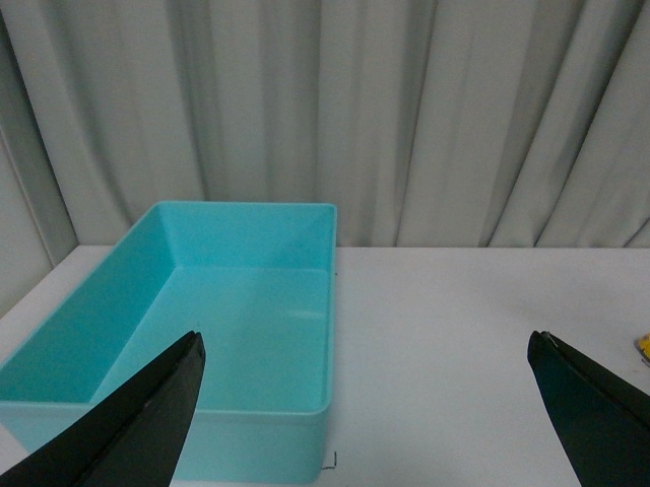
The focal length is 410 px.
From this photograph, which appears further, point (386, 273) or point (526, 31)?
point (386, 273)

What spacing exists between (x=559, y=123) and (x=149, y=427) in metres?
0.596

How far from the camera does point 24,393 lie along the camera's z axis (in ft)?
0.998

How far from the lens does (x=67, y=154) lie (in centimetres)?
54.8

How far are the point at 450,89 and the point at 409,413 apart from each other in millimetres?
372

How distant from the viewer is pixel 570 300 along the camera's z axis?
53.6cm

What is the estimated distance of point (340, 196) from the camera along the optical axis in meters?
0.590

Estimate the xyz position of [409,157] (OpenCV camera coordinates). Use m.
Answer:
(0.118, -0.127, 0.562)

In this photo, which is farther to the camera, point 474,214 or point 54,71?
point 474,214

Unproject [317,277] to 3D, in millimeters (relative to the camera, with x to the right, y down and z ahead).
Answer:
(-10, 39, 568)

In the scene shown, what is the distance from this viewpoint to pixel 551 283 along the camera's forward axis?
570 millimetres

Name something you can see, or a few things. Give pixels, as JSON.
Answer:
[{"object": "open turquoise bin", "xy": [255, 442]}]

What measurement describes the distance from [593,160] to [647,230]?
0.190 metres

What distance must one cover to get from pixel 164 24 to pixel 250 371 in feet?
1.289

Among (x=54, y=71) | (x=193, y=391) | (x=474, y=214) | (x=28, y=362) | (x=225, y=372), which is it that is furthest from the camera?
(x=474, y=214)

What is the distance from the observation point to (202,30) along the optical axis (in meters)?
0.472

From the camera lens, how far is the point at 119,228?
62.2 cm

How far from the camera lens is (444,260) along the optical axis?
621mm
